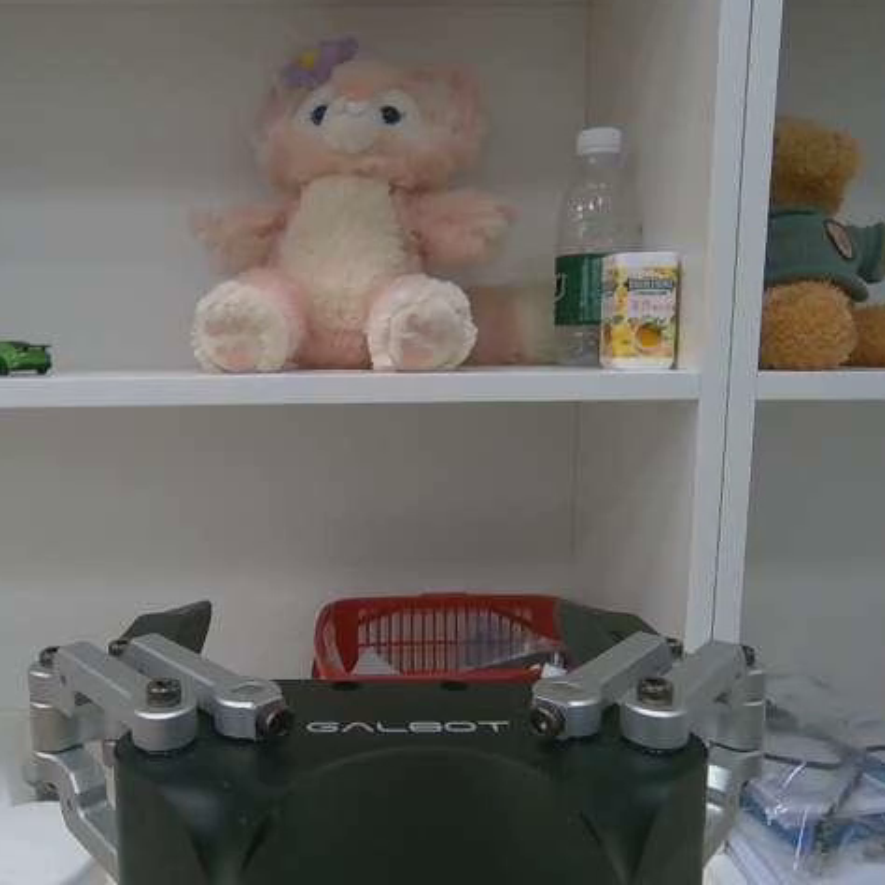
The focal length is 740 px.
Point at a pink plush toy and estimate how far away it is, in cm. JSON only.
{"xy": [329, 288], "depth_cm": 54.8}
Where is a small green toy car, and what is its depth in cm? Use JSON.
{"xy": [4, 357], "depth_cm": 51.5}
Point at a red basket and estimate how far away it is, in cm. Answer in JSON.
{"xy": [432, 637], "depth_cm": 72.9}
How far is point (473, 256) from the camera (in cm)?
56.2
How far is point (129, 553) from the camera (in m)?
0.722
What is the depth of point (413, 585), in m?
0.735
